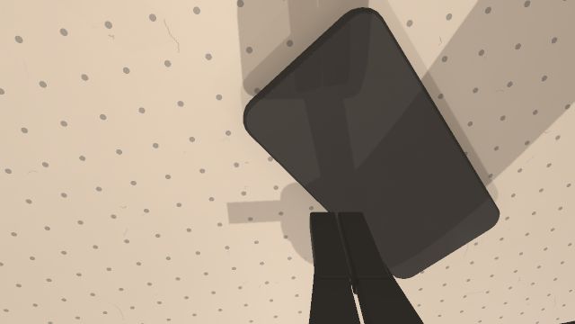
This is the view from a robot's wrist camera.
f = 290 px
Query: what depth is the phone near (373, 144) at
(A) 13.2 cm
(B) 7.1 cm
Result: A
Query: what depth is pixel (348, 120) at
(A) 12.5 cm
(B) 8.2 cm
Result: A
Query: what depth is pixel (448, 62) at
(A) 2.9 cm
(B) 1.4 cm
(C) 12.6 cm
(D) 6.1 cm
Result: C
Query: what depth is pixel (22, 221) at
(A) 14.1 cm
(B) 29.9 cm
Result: A
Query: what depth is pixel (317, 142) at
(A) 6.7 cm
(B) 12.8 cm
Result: B
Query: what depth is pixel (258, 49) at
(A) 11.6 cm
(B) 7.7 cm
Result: A
